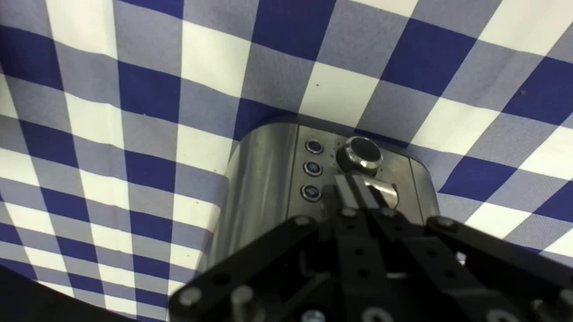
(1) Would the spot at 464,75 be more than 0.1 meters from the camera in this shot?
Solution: Yes.
